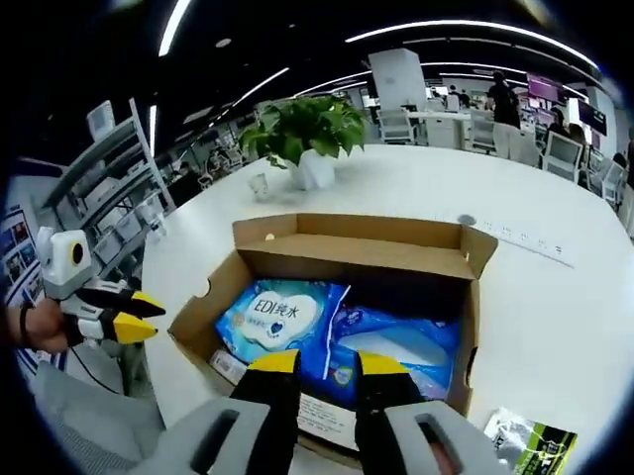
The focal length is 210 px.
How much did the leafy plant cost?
The photo can't tell me what the plant cost.

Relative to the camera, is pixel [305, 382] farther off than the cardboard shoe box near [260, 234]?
Nope

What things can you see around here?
I can see a cardboard box with blue packages, a potted plant, a white table, yellow-tipped grippers, a green and black packet, shelves, office chairs and some people.

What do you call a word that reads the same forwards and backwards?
A word that reads the same both ways is called a palindrome.

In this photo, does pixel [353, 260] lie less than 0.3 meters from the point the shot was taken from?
Yep

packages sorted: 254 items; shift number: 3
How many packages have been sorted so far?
So far, 254 items have been sorted.

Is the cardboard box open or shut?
The cardboard box is open.

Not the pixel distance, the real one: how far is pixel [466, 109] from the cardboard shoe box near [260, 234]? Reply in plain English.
I get 5.739 meters.

